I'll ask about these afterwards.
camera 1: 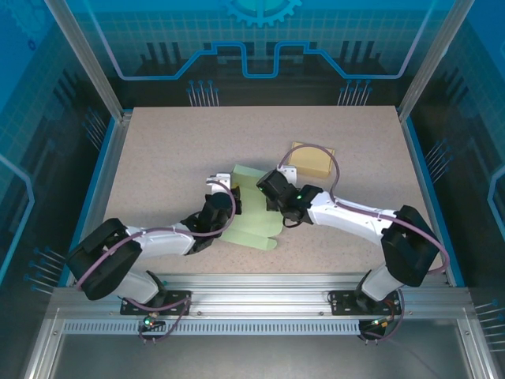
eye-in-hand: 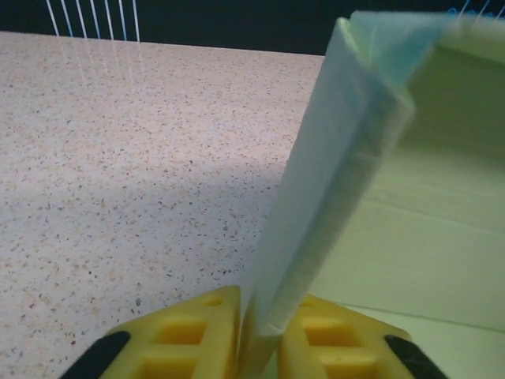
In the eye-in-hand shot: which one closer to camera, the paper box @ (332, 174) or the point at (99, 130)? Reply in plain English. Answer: The paper box @ (332, 174), I think.
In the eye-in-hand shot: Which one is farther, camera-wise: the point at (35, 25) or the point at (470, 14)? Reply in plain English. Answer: The point at (470, 14) is more distant.
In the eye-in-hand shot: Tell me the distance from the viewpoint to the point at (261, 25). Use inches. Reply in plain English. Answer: The point at (261, 25) sits about 19 inches away.
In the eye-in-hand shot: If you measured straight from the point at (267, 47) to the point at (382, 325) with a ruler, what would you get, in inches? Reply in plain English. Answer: Just about 20 inches.
